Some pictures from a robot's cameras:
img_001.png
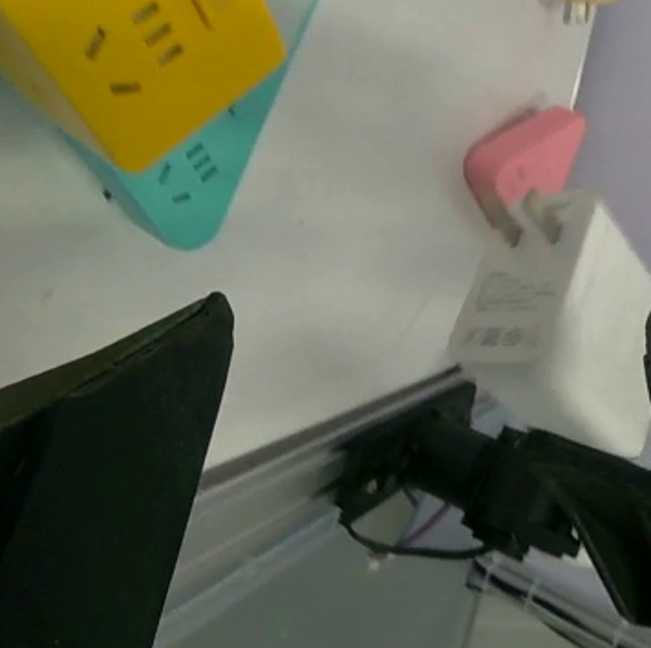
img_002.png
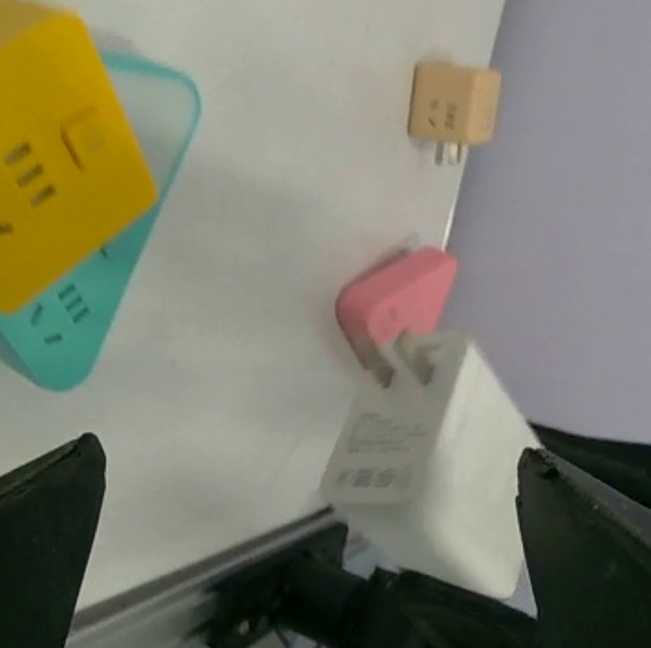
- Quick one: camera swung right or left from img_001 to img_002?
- Right
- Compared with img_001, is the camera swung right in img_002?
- Yes
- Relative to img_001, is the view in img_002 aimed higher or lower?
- Higher
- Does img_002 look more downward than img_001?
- No
